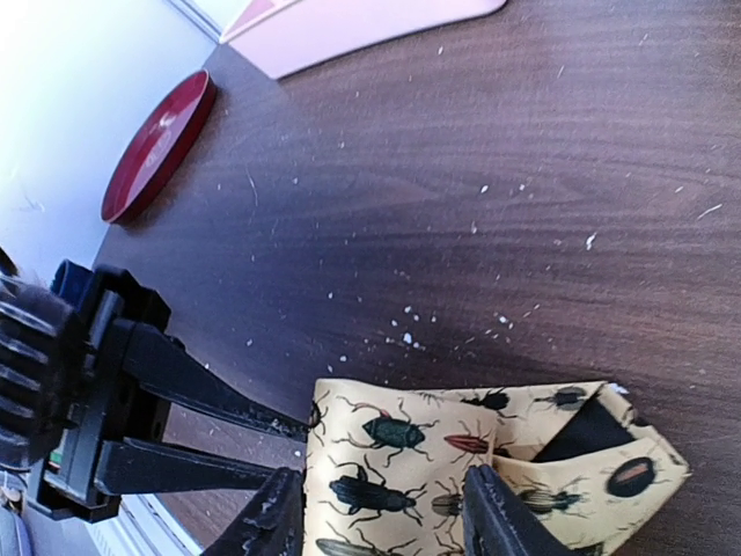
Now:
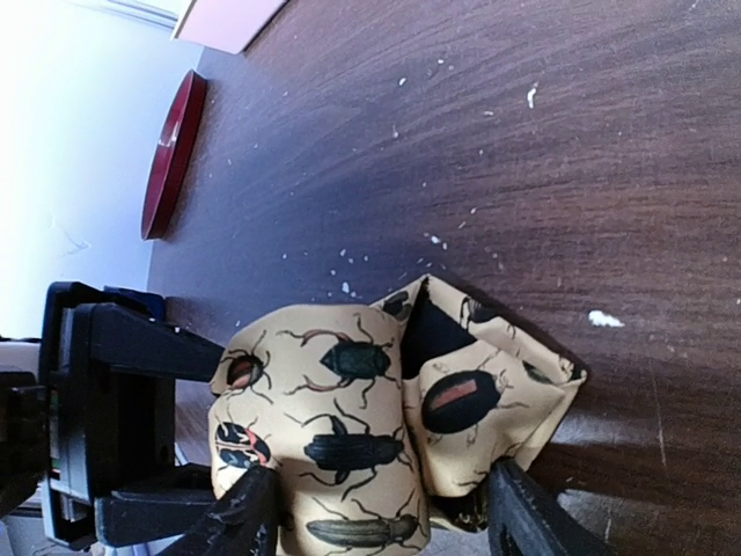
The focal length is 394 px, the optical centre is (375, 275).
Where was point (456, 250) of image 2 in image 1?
[520, 331]
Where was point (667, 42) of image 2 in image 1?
[681, 234]
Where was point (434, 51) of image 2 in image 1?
[517, 176]
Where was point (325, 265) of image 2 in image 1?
[385, 315]
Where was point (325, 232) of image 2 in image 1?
[388, 287]
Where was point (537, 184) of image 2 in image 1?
[585, 300]
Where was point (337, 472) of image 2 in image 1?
moved
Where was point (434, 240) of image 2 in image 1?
[502, 320]
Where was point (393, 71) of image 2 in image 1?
[475, 176]
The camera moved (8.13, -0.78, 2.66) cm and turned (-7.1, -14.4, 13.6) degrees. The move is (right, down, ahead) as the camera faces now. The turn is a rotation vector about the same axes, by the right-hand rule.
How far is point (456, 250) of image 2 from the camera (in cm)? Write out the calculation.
Match in image 1: (520, 331)
Lens distortion: too large to triangulate
Depth ≈ 12.1 cm
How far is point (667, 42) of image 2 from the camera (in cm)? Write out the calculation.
Match in image 1: (681, 234)
Lens distortion: too large to triangulate
Depth ≈ 7.1 cm
